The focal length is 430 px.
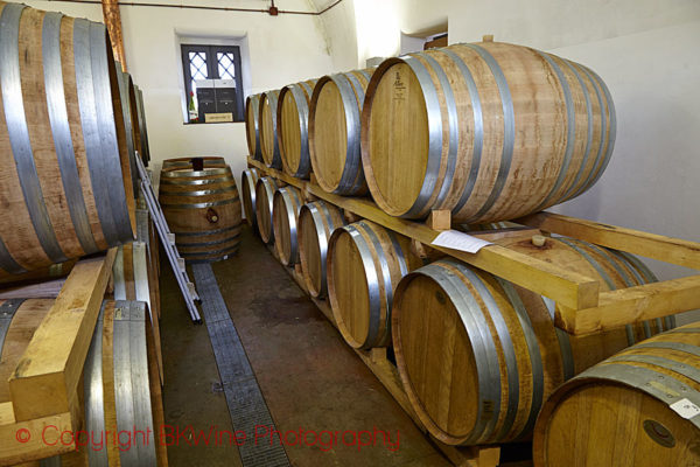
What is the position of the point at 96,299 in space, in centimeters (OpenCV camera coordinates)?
(-77, 20, 131)

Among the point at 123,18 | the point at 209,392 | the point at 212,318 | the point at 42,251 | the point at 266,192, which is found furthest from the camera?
the point at 123,18

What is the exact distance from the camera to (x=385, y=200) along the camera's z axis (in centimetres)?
228

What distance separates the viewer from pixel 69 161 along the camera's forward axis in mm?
1241

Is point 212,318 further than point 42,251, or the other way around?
point 212,318

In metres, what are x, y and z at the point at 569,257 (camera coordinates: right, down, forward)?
(0.91, 0.10, 1.80)

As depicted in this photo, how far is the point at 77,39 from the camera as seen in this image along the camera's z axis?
126 centimetres

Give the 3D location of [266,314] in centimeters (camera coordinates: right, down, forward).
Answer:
(-73, 71, 382)

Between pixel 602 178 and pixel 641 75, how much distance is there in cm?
63

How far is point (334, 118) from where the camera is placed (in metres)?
2.84

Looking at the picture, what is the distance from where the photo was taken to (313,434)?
2.35 meters

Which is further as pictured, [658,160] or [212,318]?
[212,318]

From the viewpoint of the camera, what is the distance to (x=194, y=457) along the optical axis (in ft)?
7.26

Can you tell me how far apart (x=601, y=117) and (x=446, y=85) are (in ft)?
2.45

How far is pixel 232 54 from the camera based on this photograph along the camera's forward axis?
23.9ft

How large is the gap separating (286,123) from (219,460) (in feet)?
8.97

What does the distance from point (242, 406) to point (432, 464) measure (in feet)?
3.78

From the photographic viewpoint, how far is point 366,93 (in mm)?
2260

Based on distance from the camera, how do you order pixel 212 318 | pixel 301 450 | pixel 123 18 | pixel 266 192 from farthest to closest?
1. pixel 123 18
2. pixel 266 192
3. pixel 212 318
4. pixel 301 450

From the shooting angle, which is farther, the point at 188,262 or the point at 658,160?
the point at 188,262

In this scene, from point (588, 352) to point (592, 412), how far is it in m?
0.53

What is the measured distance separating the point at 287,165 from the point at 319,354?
5.82 feet

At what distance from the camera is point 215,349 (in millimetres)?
3277
